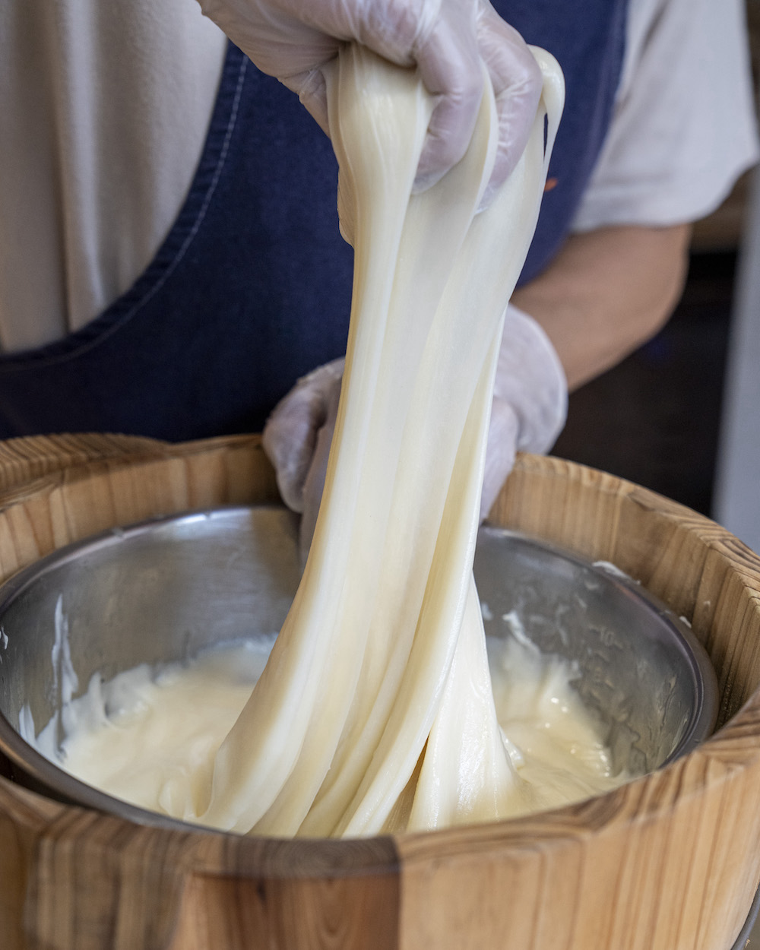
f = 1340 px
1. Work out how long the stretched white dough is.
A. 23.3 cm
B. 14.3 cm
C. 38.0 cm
C. 38.0 cm
